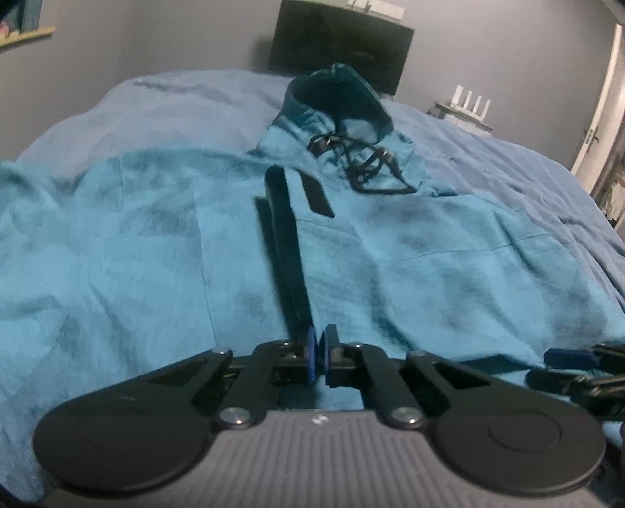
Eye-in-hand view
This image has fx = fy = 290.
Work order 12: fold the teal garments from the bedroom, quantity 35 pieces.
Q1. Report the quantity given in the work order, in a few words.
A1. 35 pieces

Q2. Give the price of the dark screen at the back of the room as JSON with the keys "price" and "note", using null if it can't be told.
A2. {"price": null, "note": "The price can't be told from the photo."}

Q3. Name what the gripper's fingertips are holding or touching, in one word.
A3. Fabric

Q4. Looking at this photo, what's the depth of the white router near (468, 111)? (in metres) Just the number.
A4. 1.666

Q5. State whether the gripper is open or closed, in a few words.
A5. Closed or nearly closed

